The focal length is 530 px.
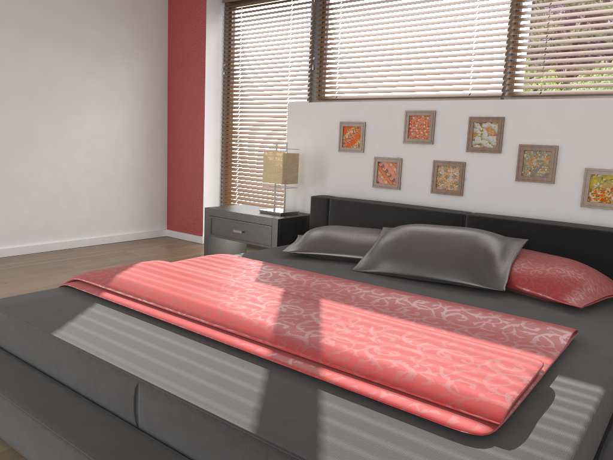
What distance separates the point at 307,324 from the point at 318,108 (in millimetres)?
2369

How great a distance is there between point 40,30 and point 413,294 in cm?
341

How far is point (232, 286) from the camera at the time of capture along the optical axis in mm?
2013

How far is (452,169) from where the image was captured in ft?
10.3

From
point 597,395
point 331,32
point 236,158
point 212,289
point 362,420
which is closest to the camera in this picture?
point 362,420

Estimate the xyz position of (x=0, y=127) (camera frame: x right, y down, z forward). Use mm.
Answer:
(-2149, -722, 3733)

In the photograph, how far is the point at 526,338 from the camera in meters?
1.65

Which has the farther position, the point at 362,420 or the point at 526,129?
the point at 526,129

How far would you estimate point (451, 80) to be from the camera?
344cm

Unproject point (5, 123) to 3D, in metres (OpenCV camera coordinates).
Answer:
(-2.13, -0.75, 3.75)

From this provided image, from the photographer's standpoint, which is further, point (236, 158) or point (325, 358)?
point (236, 158)

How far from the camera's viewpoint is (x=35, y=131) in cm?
392

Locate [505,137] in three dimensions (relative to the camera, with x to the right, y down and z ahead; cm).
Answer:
(110, -51, 294)

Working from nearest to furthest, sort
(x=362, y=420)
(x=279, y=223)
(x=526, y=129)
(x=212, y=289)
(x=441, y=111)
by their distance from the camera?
(x=362, y=420) < (x=212, y=289) < (x=526, y=129) < (x=441, y=111) < (x=279, y=223)

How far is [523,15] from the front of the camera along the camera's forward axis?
10.3 feet

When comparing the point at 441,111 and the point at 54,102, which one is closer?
the point at 441,111

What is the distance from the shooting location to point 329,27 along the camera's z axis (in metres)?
3.97

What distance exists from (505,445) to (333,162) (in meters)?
2.73

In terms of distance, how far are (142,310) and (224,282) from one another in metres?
0.37

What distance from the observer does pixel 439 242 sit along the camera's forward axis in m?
2.45

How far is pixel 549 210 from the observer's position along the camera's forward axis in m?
2.84

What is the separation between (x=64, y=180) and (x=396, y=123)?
2603 millimetres

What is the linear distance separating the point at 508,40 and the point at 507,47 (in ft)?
0.14
